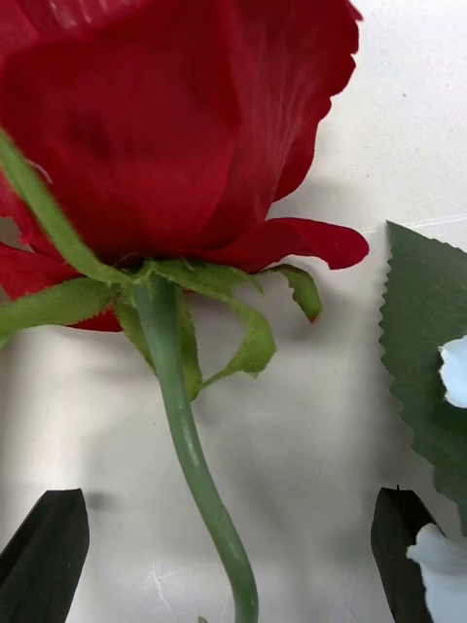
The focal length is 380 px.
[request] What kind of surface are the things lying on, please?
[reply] A scuffed, whitish flat surface
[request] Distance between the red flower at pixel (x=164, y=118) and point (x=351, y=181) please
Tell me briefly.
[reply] Looks like 0.078 metres.
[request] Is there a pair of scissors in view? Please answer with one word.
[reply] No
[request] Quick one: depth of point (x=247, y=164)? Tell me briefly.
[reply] It's roughly 0.065 metres from the lens.
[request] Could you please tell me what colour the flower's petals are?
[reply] Deep red
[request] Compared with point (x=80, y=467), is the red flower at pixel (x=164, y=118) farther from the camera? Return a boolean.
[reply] False
